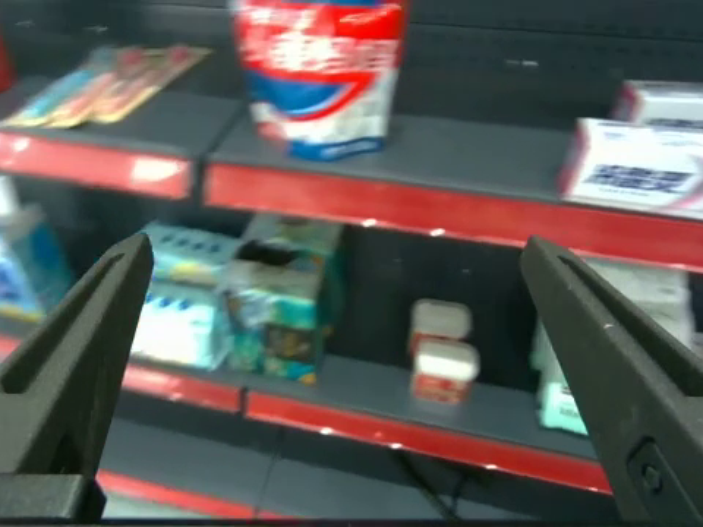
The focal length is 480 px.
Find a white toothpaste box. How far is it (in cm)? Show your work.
Position in the image: (674, 173)
Opposite edges: (665, 212), (673, 130)
Apparent size = √((673 - 665)² + (212 - 130)²) = 82 px
Real size ≈ 6.5 cm
Distance = focal length × real size / apparent size = 480 × 6.5 / 82 = 38.0 cm
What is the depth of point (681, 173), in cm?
37.3
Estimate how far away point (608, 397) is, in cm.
9.3
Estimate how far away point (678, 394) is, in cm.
7.8
